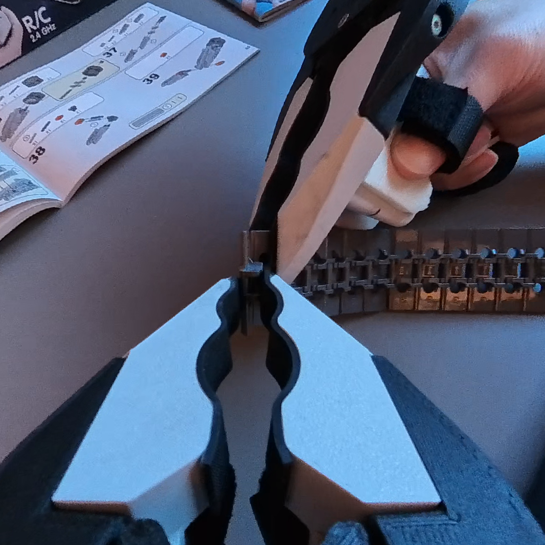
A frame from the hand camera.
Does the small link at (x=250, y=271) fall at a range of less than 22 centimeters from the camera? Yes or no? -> Yes.
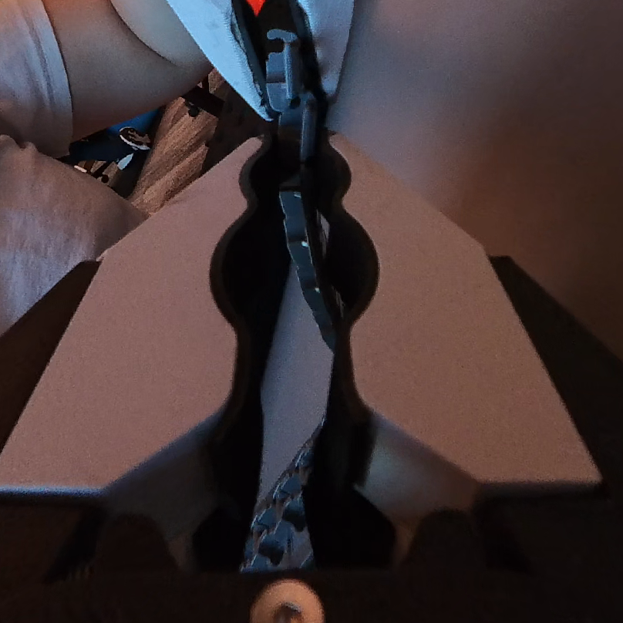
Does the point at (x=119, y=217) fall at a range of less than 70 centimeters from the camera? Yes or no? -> Yes.
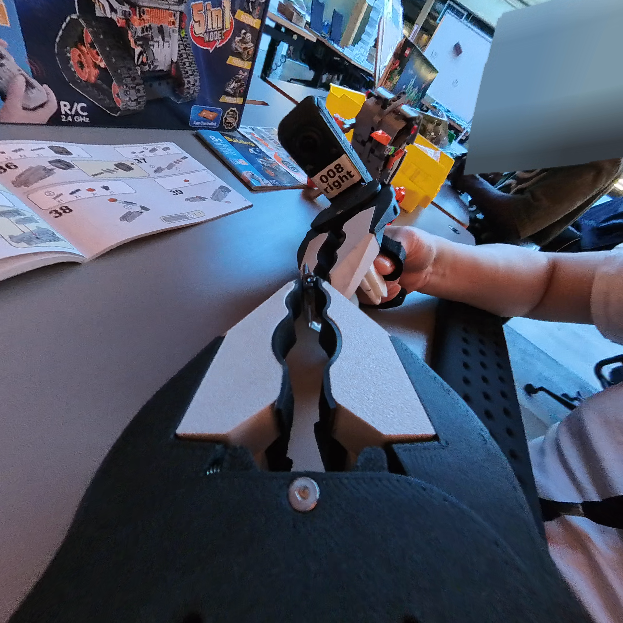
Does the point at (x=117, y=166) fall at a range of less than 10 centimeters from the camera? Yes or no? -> No.
